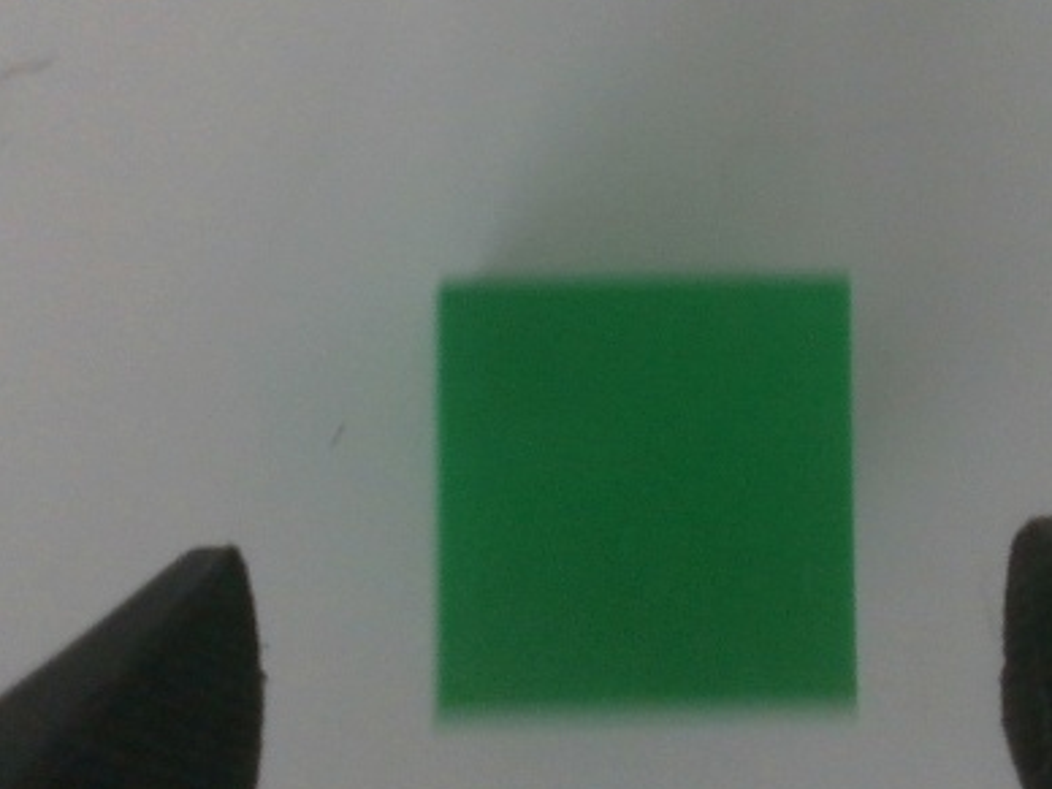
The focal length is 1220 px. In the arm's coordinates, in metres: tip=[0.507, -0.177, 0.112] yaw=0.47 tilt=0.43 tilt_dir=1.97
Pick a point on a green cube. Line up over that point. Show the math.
Green cube: at (646, 497)
Spot straight below the gripper: (636, 567)
Gap right in the picture ≈ 0.001 m
Gap up in the picture ≈ 0.009 m
Picture right, in the arm's axes = (cos(yaw), sin(yaw)) = (cos(0.47), sin(0.47)) = (0.892, 0.453)
Picture up, in the arm's axes = (-sin(yaw), cos(yaw)) = (-0.453, 0.892)
Move = gap right · picture right + gap up · picture up = 0.001 · (0.892, 0.453) + 0.009 · (-0.453, 0.892) = (-0.003, 0.008) m
Target = tip + move = (0.507, -0.177) + (-0.003, 0.008) = (0.504, -0.169) m
Length of the move = √((-0.003)² + 0.008²) = 0.009 m
Lined up already (within 0.02 m)? 0.009 < 0.02, so yes
